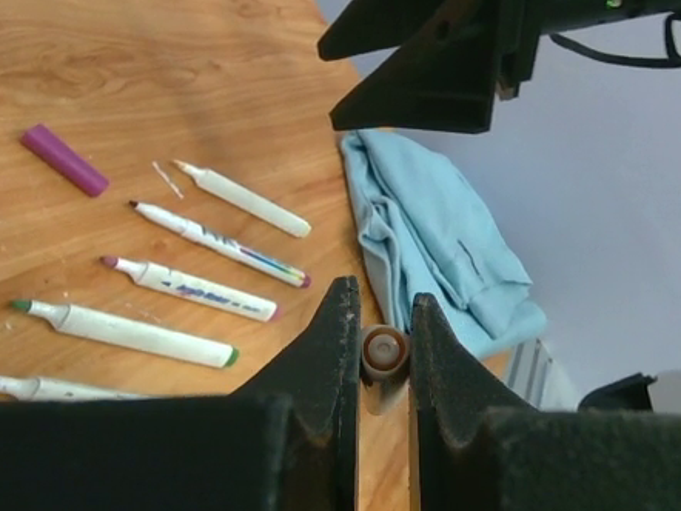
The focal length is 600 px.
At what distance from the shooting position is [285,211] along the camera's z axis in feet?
1.36

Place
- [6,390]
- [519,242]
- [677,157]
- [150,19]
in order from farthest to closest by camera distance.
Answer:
1. [519,242]
2. [677,157]
3. [150,19]
4. [6,390]

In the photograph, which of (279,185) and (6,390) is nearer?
(6,390)

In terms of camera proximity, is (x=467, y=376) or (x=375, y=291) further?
(x=375, y=291)

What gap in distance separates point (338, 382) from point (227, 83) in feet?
1.32

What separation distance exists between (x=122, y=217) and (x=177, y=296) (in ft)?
0.16

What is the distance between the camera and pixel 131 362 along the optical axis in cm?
28.2

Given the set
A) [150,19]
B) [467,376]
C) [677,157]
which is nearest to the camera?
[467,376]

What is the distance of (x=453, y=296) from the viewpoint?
532 mm

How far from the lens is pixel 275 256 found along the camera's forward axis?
0.40 m

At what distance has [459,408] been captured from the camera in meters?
0.08

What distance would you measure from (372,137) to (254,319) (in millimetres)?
258

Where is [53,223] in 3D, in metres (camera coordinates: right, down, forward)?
(-0.129, -0.015, 0.282)

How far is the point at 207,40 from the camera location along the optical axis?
458 mm

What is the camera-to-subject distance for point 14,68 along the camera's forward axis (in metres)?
0.30

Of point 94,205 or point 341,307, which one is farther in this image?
point 94,205

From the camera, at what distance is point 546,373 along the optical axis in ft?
2.39

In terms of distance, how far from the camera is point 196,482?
0.115 ft

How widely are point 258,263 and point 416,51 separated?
166mm

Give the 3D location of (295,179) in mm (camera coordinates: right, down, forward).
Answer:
(-34, -59, 466)

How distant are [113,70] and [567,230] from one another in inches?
21.34

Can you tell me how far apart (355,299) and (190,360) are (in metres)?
0.19

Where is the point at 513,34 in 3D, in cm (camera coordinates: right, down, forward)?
(7.6, -9.6, 25.2)
